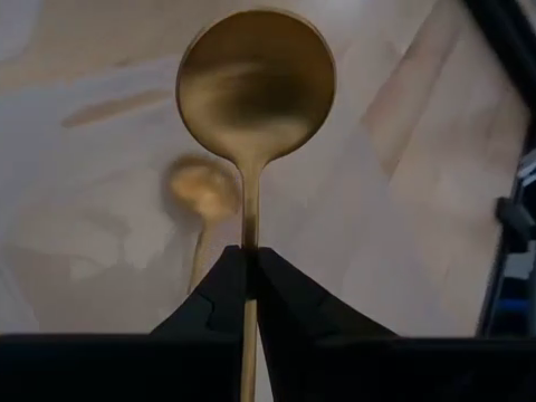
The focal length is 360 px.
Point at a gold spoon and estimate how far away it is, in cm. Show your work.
Location: (256, 84)
Edges: (176, 100), (288, 153)
Apparent size = √((288 − 176)² + (153 − 100)²) = 124 px
Real size ≈ 3.0 cm
Distance from the camera = focal length × real size ÷ apparent size = 360 × 3.0 ÷ 124 = 8.7 cm
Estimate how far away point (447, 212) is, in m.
0.306
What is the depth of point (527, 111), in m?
0.429
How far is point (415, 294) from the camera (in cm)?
26.6
